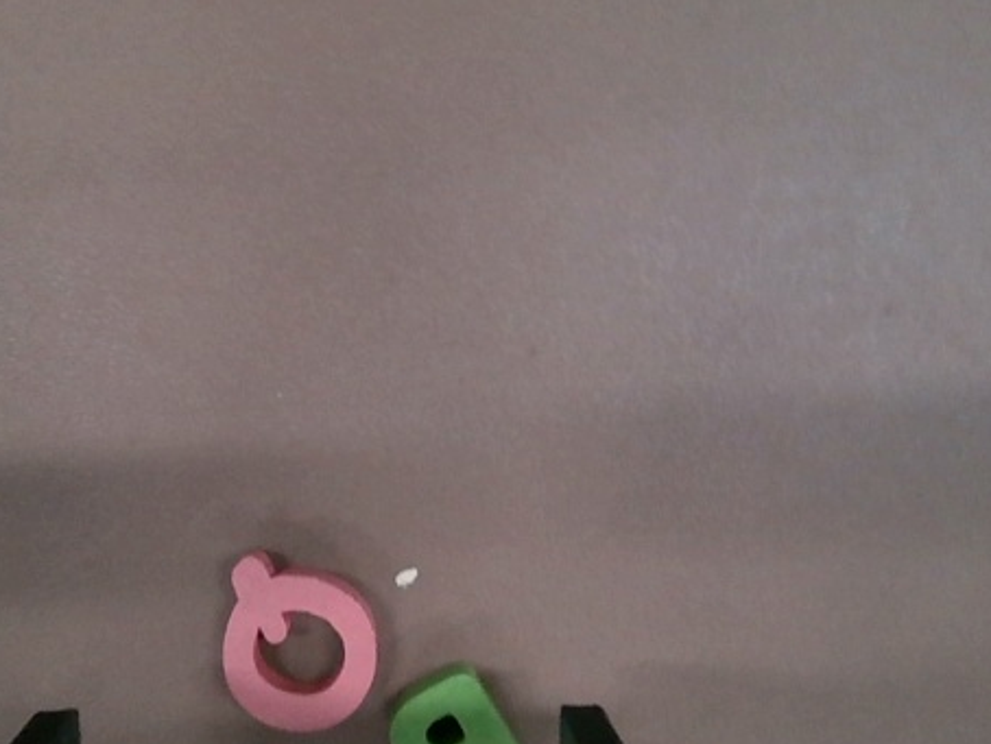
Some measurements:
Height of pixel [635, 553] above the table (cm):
0
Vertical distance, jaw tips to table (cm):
2
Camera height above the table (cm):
18
